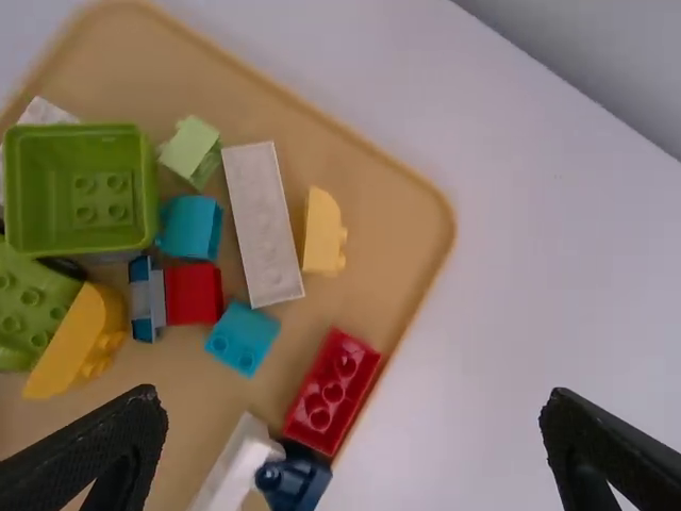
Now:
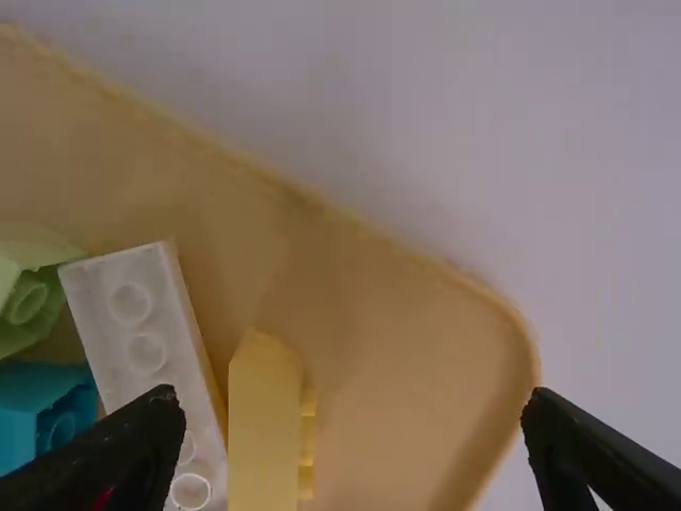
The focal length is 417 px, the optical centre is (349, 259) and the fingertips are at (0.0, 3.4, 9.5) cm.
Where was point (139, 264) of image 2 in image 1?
[259, 152]
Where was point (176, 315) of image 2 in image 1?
[275, 180]
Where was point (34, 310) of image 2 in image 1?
[208, 164]
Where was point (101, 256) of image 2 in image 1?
[240, 145]
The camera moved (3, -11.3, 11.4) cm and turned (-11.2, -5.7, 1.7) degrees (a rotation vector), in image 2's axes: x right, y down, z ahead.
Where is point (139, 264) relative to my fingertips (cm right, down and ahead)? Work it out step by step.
Same point in image 1: (259, 152)
Lens distortion: small
With the camera's turn undone = (259, 152) rotated by (11.2, 5.7, -1.7) degrees = (292, 64)
Shift in y = 64 - 264 = -200 px
Pixels from centre = 64 - 259 = -195 px
Depth = (focal length * move down - pixels from centre * move ahead) / shift = (417 * (-11.3) - (-195) * 11.4) / (-200) = (-4712.1 - (-2223)) / (-200) = -2489.1 / (-200) = 12.4 cm
Right of the camera = (x - centre x) * depth / focal length = (139 - 349) * 12.4 / 417 = -6.2 cm
Down from the camera = (y - centre y) * depth / focal length = (264 - 259) * 12.4 / 417 = 0.1 cm
From the fingertips = (right, down, depth) - fingertips = (-6.2, 0.1, 12.4) - (0.0, 3.4, 9.5) = (-6.2, -3.3, 2.9) cm
Is that point where the fingertips would close? no
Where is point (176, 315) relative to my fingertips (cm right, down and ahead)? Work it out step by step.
Same point in image 1: (275, 180)
Lens distortion: small
With the camera's turn undone = (275, 180) rotated by (11.2, 5.7, -1.7) degrees = (311, 95)
Shift in y = 95 - 315 = -220 px
Pixels from centre = 95 - 259 = -164 px
Depth = (focal length * move down - pixels from centre * move ahead) / shift = (417 * (-11.3) - (-164) * 11.4) / (-220) = (-4712.1 - (-1869.6)) / (-220) = -2842.5 / (-220) = 12.9 cm
Right of the camera = (x - centre x) * depth / focal length = (176 - 349) * 12.9 / 417 = -5.4 cm
Down from the camera = (y - centre y) * depth / focal length = (315 - 259) * 12.9 / 417 = 1.7 cm
From the fingertips = (right, down, depth) - fingertips = (-5.4, 1.7, 12.9) - (0.0, 3.4, 9.5) = (-5.4, -1.7, 3.4) cm
Is that point where the fingertips would close? no
